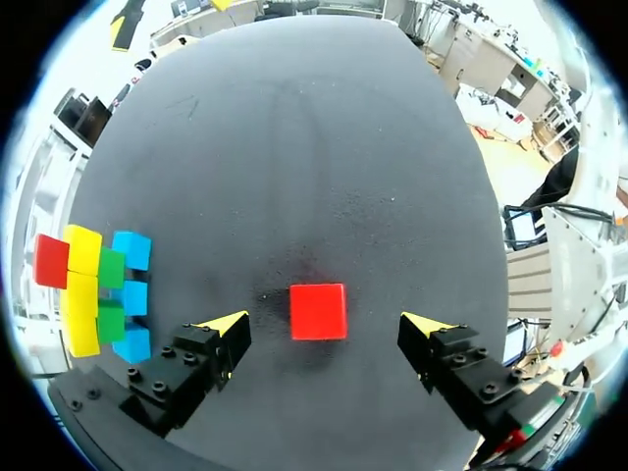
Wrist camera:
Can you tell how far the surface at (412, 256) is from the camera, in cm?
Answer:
Around 14 cm
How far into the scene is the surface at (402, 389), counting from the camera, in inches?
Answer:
Around 5 in
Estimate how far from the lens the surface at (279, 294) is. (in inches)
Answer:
Around 5 in
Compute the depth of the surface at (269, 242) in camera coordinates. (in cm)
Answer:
Around 15 cm
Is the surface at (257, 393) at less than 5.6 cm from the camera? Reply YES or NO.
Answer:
NO
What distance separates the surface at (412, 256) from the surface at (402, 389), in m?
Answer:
Around 0.10 m
